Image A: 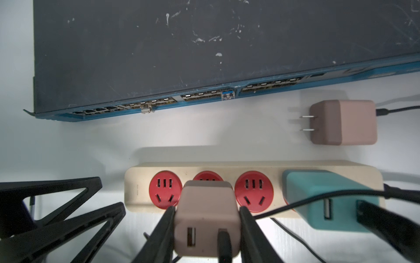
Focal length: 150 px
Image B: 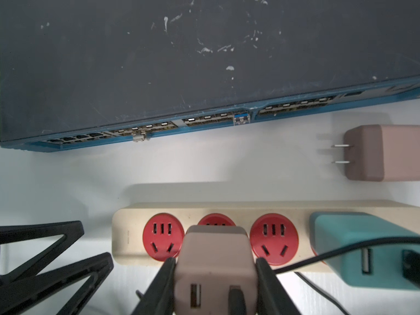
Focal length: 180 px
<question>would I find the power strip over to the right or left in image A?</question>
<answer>right</answer>
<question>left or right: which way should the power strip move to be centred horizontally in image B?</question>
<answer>left</answer>
